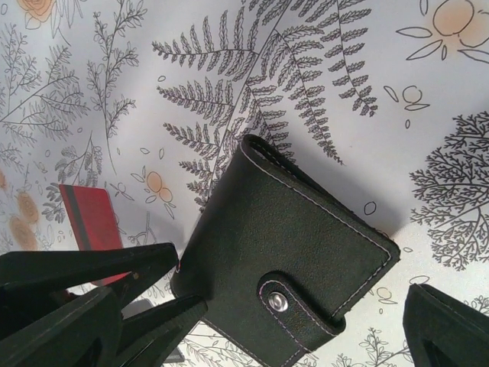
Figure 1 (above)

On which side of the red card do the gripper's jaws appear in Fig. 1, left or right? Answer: right
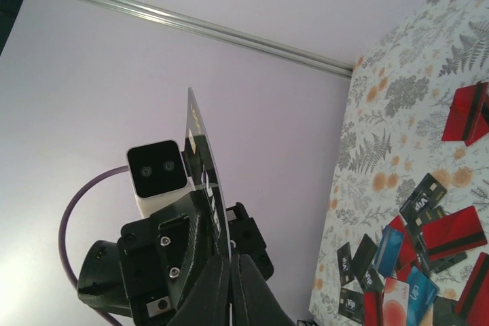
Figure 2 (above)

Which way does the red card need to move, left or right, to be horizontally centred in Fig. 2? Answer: left
